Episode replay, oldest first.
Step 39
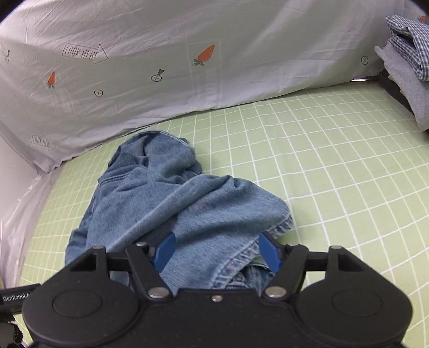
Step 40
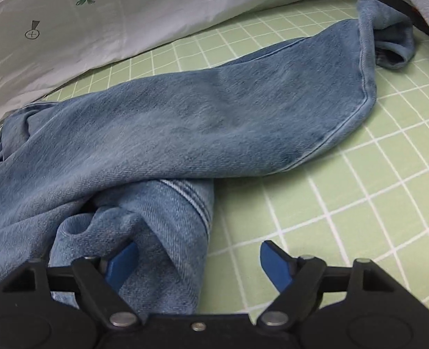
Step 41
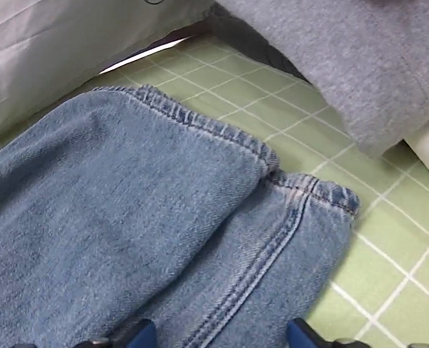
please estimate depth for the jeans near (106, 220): The depth is 17.4 cm.
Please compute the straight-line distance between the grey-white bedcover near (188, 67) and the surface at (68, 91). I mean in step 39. approx 38.1 cm
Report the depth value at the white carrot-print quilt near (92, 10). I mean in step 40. Somewhere near 32.3 cm.
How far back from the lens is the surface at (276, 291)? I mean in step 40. The camera is 15.7 cm from the surface at (276, 291).
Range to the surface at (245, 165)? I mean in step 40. Roughly 17.8 cm.
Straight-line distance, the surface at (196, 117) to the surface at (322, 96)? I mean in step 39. About 34.9 cm.
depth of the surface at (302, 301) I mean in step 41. I'd say 15.3 cm.
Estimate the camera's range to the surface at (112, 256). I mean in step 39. That's 8.1 cm.
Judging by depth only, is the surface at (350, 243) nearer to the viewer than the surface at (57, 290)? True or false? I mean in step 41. false
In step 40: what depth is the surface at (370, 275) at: 7.5 cm, roughly.
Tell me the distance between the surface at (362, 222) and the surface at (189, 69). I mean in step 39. Approximately 46.9 cm.
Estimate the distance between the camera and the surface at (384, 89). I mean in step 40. 23.1 cm.
